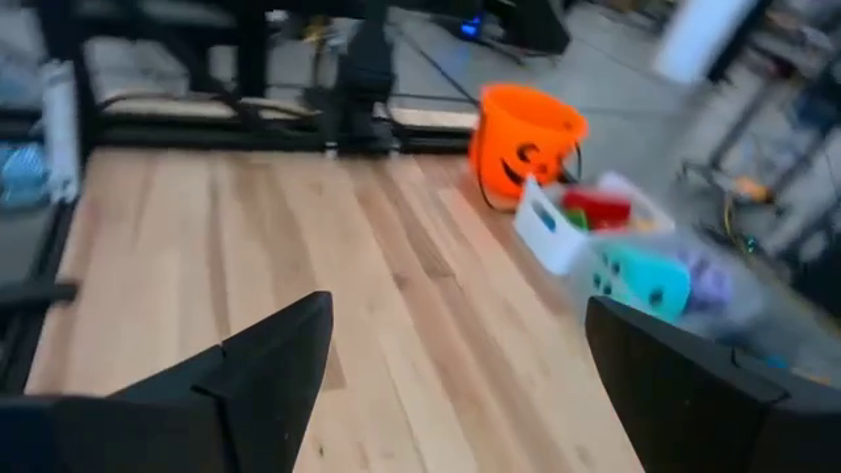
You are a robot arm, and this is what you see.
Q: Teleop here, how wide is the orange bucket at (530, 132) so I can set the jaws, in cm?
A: Maybe 15 cm.
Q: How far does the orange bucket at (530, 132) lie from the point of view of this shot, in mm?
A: It's roughly 622 mm from the lens.
